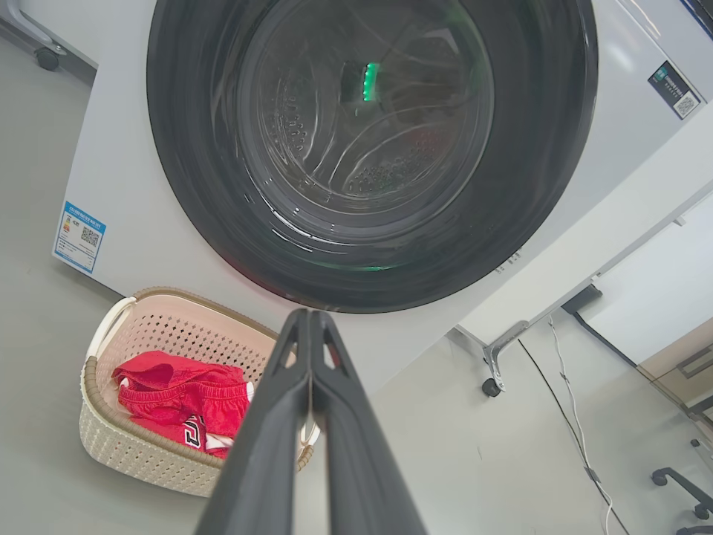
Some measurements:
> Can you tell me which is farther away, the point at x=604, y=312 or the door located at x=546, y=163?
point at x=604, y=312
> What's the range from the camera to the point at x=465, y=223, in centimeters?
44.8
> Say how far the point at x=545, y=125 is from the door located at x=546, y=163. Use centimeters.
3.8
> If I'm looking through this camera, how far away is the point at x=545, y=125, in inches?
15.2
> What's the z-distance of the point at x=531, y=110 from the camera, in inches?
15.1
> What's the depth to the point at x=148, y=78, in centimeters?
39.3
